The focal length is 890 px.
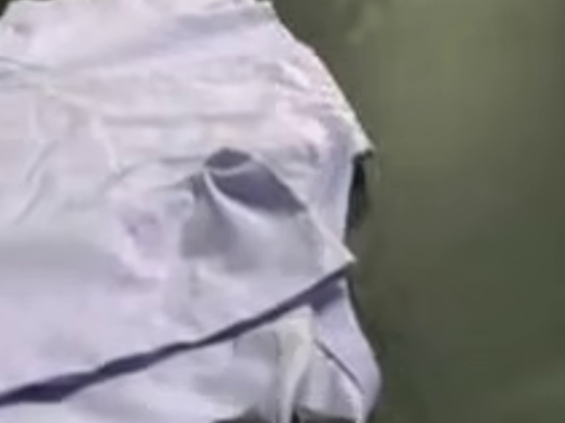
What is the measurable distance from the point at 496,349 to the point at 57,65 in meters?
0.30

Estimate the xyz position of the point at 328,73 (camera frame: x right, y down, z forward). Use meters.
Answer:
(0.022, -0.067, 0.433)

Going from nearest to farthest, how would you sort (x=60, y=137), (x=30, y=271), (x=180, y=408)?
1. (x=180, y=408)
2. (x=30, y=271)
3. (x=60, y=137)

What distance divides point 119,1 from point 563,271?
335 millimetres

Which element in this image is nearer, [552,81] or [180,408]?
[180,408]

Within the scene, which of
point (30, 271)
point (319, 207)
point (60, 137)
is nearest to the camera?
point (30, 271)

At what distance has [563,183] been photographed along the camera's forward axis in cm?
35.3

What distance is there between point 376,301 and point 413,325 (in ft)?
0.06

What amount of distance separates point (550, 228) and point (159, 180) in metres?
0.15

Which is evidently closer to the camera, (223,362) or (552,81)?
(223,362)

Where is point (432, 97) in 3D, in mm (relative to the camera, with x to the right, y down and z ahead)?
(69, -53, 416)

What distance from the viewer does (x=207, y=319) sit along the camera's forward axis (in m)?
0.27

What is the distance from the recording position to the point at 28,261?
0.996ft

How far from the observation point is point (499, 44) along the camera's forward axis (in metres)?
0.46

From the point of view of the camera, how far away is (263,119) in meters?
0.39

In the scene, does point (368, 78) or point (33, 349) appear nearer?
point (33, 349)

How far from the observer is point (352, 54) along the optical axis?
46.1 centimetres

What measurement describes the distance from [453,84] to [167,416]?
0.24m

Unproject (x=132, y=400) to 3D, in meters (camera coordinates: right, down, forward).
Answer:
(-0.044, 0.055, 0.256)

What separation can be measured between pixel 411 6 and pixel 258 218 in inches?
9.89

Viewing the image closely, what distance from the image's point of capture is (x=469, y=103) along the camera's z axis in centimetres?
41.1

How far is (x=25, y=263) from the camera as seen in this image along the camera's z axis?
0.30 m

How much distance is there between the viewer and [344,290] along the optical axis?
0.28 m
